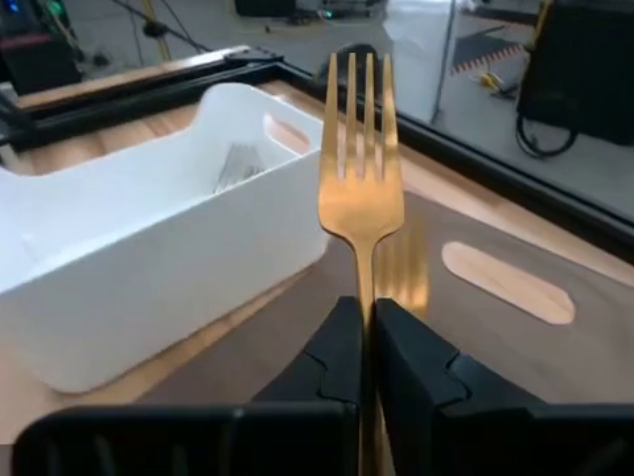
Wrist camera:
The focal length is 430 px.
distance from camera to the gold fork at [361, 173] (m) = 0.12
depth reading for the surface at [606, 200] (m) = 1.73
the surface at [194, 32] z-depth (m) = 3.57
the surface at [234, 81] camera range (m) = 0.54
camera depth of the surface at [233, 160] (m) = 0.34
